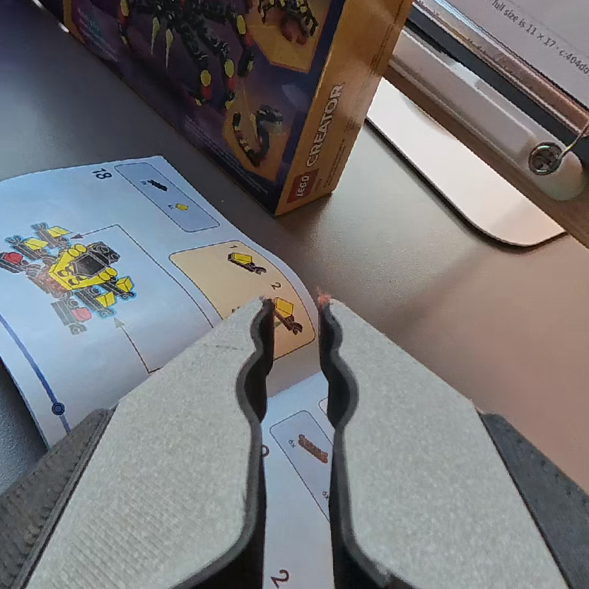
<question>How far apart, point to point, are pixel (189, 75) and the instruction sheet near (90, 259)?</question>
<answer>roughly 10.6 cm</answer>
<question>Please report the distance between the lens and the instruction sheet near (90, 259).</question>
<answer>roughly 19.7 cm</answer>
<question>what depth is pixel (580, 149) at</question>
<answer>roughly 22.6 cm</answer>
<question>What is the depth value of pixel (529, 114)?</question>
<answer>roughly 23.2 cm</answer>
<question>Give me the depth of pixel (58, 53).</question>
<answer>roughly 29.6 cm</answer>
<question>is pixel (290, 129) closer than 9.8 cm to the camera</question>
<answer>nope</answer>
